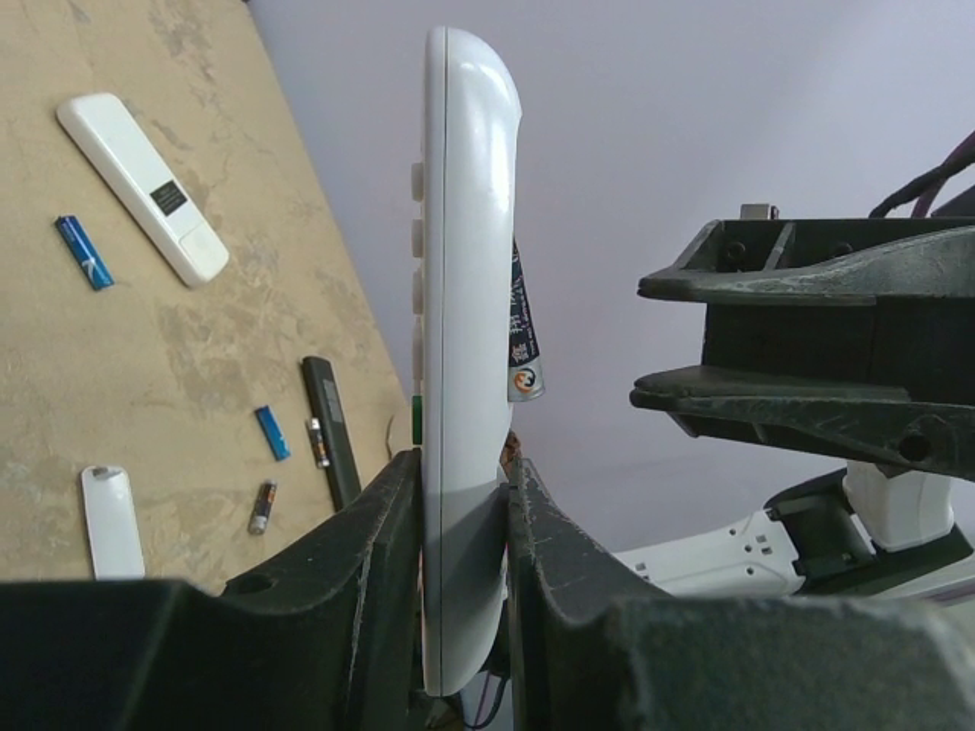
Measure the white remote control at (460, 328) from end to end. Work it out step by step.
Physical size ≈ 13.6 cm
Endpoints: (449, 695), (469, 35)
Size in the image = √((469 - 449)² + (695 - 35)²) = 660 px
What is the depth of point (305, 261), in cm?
62.8
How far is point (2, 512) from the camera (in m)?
0.250
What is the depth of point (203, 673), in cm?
4.2
